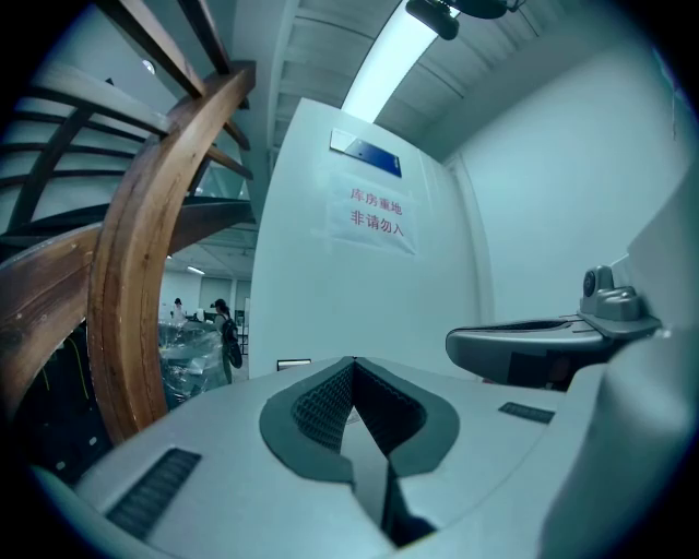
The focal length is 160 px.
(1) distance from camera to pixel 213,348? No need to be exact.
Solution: Approximately 80 cm
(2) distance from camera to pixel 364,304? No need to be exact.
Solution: Approximately 40 cm
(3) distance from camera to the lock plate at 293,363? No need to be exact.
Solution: Approximately 31 cm
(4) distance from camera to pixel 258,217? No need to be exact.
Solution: Approximately 183 cm
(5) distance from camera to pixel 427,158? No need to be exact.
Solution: Approximately 66 cm
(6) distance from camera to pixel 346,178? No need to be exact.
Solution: Approximately 43 cm
